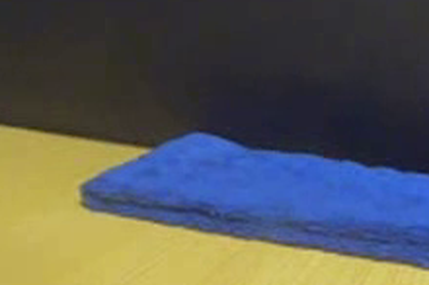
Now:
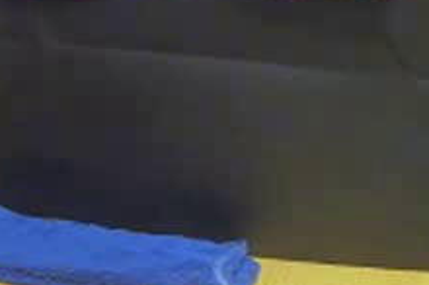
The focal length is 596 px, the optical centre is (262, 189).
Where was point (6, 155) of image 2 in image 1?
[251, 73]
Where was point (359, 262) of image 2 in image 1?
out of view
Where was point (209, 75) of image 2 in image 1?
out of view
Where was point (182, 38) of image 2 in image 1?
out of view
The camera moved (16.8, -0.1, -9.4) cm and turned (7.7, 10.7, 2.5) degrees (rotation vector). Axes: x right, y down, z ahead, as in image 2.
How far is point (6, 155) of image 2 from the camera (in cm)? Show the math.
Same point in image 1: (251, 73)
Lens distortion: too large to triangulate
Estimated depth ≈ 59.1 cm
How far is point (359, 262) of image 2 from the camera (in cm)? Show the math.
Same point in image 1: out of view, so can't triangulate
Estimated depth ≈ 58.9 cm
